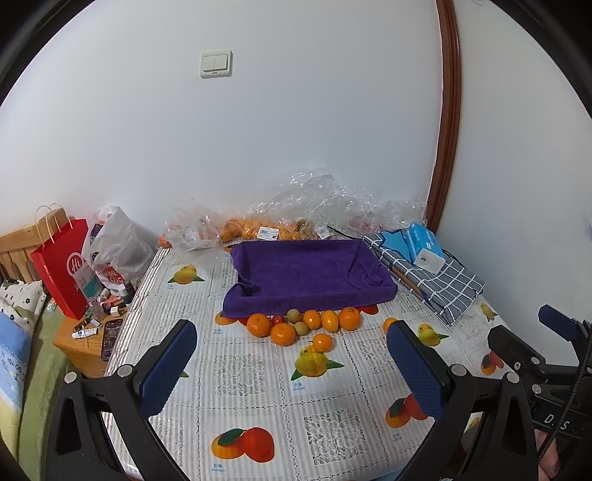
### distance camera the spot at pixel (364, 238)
around 0.600 m

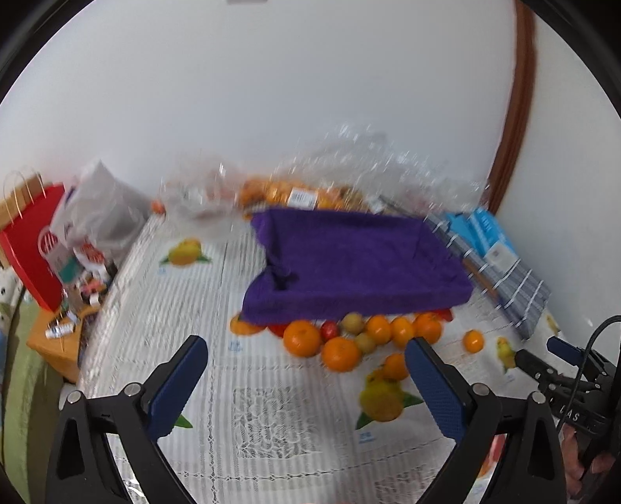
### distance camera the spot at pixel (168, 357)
around 0.216 m

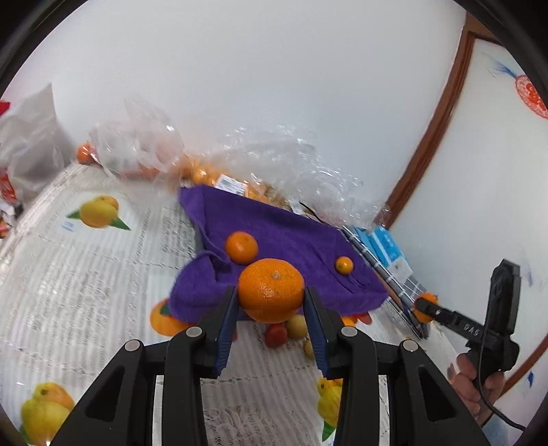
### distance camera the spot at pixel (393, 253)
around 0.464 m

